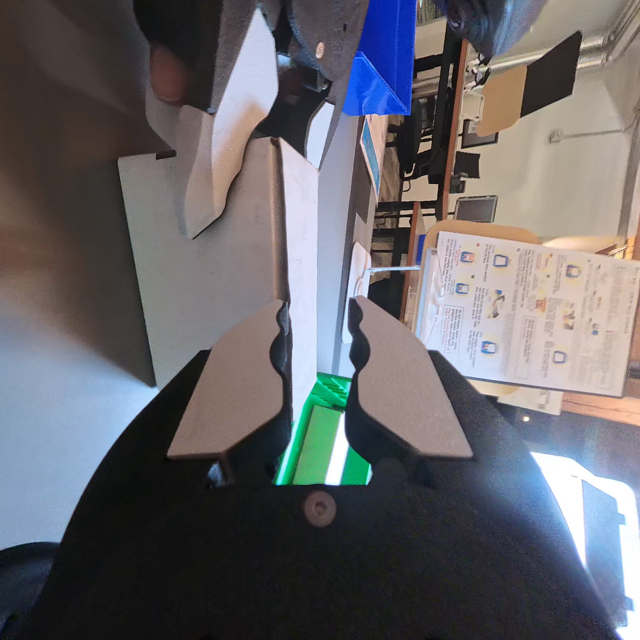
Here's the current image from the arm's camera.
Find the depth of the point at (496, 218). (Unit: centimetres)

407.1cm.

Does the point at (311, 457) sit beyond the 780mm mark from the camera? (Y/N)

N.

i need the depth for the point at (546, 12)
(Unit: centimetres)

341.7cm.

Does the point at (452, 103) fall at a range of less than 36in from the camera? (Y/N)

N.

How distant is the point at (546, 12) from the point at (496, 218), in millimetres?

2470mm.

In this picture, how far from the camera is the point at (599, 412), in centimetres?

221.0cm.

